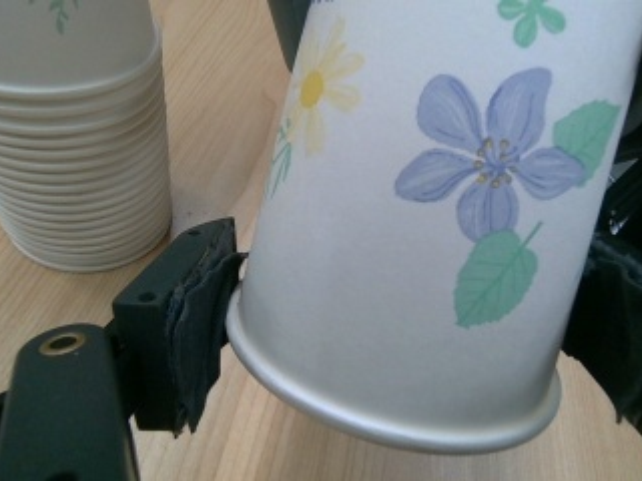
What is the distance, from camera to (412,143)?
0.062 meters

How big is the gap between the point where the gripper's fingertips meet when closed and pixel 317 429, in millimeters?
101

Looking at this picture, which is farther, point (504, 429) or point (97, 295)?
point (97, 295)

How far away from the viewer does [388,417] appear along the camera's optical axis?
0.224 feet

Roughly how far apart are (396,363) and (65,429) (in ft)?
0.144

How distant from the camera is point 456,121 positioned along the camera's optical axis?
6.0 cm

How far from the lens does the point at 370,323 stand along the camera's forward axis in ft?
0.219

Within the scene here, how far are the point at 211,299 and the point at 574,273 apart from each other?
6.4 centimetres

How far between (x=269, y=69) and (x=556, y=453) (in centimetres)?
30.2

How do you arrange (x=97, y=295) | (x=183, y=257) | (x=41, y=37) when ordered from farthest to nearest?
(x=97, y=295), (x=41, y=37), (x=183, y=257)

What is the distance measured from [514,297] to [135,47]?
0.137m

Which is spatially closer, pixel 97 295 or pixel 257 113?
pixel 97 295

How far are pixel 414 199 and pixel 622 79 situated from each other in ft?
0.113

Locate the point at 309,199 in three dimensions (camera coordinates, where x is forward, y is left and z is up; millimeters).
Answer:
(69, 2, 6)

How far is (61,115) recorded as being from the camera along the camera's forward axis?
0.454ft

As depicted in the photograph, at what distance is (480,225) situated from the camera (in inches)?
2.47

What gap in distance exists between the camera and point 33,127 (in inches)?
5.50

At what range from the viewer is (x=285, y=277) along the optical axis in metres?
0.073

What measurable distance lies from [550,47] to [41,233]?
192 millimetres

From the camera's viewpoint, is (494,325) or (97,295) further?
(97,295)

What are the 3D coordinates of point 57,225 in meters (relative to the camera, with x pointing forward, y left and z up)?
(0.178, 0.104, 0.006)

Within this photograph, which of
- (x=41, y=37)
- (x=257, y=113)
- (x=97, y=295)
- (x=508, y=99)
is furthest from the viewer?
(x=257, y=113)

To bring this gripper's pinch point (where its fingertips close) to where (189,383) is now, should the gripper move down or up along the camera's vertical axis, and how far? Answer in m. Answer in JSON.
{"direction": "down", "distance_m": 0.017}

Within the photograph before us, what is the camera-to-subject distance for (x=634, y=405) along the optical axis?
0.237ft

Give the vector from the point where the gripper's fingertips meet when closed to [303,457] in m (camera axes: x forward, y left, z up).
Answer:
(0.062, 0.023, -0.080)

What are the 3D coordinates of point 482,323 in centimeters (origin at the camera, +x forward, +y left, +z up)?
(6.6, -2.5, -1.3)

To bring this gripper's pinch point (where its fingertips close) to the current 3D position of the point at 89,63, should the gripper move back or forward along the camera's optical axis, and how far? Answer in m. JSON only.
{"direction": "forward", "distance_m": 0.019}
